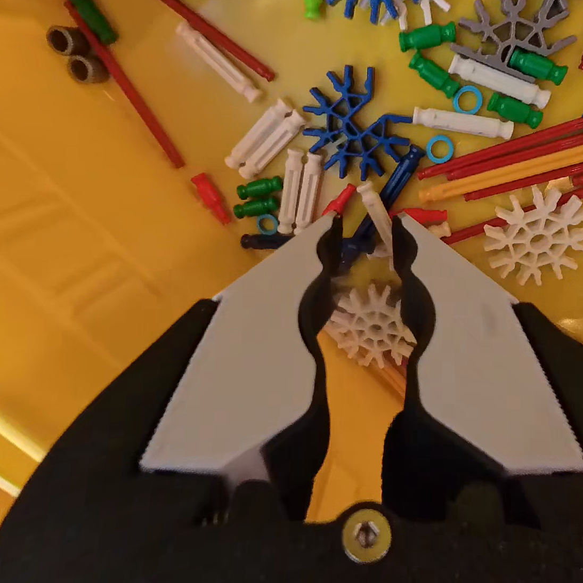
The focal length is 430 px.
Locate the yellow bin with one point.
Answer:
(29, 139)

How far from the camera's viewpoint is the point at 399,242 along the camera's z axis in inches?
4.90

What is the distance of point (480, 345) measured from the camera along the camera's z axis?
0.080 meters

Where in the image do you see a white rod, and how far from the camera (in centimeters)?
[375,211], 14.6 centimeters

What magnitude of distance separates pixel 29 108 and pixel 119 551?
0.445 ft

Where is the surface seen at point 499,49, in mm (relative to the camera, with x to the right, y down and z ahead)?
(64, -74, 115)

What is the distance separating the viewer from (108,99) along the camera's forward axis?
17.2 centimetres

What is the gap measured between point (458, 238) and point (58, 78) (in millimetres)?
149

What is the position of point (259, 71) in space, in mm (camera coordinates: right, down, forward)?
(-8, -75, 144)

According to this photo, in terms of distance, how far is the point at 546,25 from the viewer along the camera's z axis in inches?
4.27

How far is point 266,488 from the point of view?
6.4 cm

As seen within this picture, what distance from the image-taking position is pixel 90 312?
0.127 metres

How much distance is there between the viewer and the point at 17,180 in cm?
13.3

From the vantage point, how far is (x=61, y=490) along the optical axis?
70 mm
